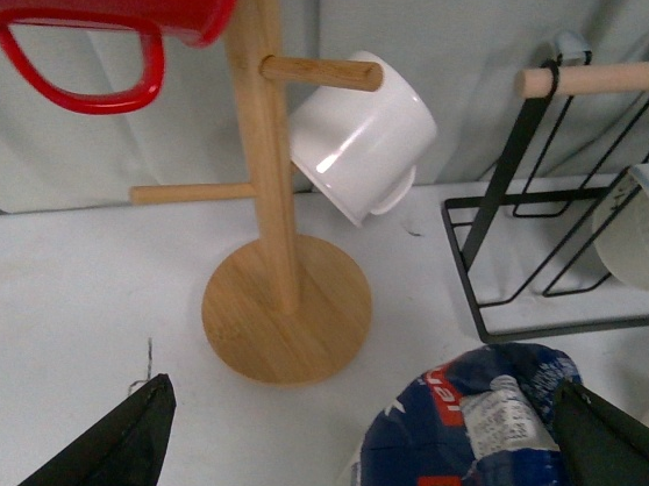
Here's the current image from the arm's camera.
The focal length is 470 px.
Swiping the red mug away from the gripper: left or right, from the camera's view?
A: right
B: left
B
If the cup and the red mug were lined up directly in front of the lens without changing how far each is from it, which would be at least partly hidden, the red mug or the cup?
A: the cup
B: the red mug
A
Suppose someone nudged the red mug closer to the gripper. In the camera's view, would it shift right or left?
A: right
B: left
A
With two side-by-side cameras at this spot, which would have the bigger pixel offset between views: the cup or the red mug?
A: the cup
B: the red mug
B
